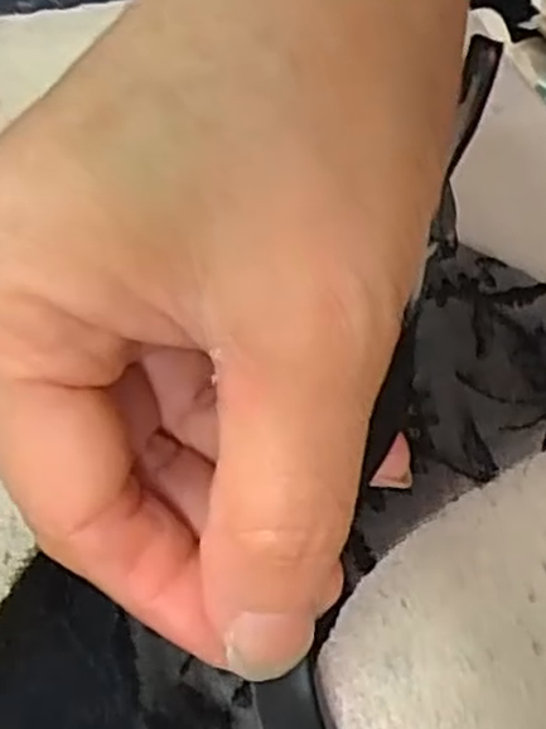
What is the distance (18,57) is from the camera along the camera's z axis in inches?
9.00

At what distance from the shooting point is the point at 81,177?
0.11 m

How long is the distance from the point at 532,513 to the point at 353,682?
0.05 m

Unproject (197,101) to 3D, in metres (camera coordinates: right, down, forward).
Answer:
(-0.009, -0.033, 0.107)

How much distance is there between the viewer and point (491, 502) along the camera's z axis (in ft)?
0.55

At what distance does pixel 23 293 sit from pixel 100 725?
66 mm

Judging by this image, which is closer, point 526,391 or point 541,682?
point 541,682

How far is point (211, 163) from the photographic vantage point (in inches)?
4.21

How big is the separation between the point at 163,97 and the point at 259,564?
0.06 meters

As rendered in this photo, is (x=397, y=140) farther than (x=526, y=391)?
No

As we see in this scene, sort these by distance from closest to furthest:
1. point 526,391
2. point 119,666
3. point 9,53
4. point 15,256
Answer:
1. point 15,256
2. point 119,666
3. point 526,391
4. point 9,53

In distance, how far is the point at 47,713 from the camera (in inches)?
4.78

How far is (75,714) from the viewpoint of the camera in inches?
4.88

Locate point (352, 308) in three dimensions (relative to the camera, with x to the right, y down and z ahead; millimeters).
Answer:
(10, -7, 110)

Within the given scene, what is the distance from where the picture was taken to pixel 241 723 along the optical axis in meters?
0.14

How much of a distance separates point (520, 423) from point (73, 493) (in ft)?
0.31

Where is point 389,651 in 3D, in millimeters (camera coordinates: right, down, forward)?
(21, 51, 149)

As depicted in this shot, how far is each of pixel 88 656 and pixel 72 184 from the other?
7.3 cm

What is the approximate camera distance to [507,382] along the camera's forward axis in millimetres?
175

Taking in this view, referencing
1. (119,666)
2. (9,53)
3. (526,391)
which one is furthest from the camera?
(9,53)

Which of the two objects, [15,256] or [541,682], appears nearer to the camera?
[15,256]

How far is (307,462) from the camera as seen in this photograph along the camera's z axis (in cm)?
11.5
